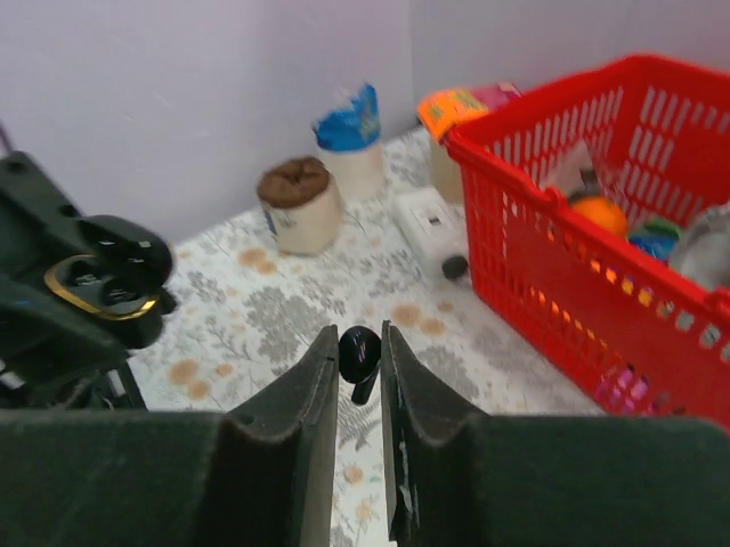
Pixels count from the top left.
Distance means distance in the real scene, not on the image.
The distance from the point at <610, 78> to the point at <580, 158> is 0.10 meters.
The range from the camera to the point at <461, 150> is 0.45 meters.
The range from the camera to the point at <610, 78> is 0.54 meters.
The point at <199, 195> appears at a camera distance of 0.80 meters.
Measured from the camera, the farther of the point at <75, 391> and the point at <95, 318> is the point at <75, 391>.
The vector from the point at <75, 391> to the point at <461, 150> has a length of 0.46 meters.
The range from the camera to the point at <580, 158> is 0.59 meters.
